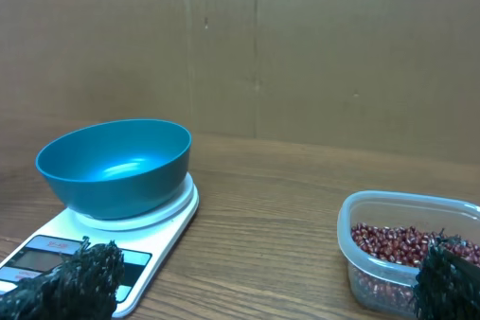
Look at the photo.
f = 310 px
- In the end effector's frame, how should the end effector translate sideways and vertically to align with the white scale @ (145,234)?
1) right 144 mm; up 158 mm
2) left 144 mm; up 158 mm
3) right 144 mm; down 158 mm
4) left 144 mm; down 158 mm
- 4
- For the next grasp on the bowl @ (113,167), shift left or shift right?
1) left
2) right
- 1
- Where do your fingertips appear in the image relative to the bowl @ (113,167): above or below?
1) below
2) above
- 1
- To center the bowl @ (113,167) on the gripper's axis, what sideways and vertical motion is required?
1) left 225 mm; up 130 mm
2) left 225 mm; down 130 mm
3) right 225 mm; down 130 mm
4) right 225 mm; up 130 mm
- 2
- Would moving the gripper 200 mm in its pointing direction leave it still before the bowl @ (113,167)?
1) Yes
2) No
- 1
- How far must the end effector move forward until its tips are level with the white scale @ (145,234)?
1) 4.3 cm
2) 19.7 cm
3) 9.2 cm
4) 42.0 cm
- 2
